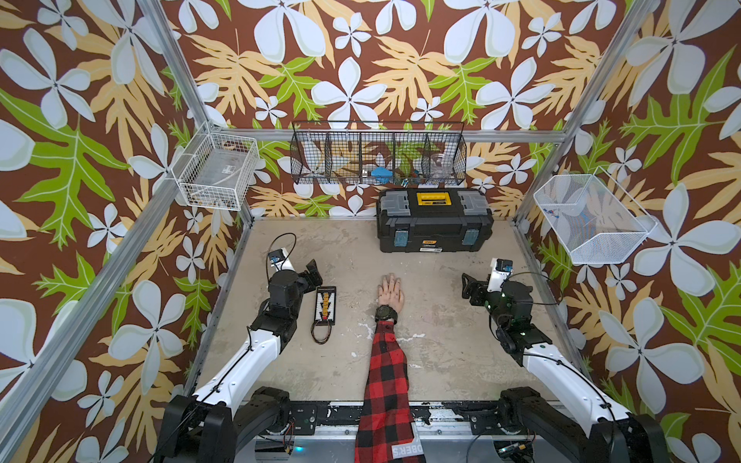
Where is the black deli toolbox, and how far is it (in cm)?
(409, 220), 98.7 cm
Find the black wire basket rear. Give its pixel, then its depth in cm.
(351, 152), 100.5 cm
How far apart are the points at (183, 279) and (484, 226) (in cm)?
98.3
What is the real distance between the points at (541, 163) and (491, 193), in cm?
19.8
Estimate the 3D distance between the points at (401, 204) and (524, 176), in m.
0.507
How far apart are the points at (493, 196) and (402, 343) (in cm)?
72.9
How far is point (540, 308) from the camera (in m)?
0.970
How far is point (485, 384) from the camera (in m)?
0.817
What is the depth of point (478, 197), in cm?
106.2
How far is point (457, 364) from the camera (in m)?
0.852
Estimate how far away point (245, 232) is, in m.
1.249
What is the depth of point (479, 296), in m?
0.758
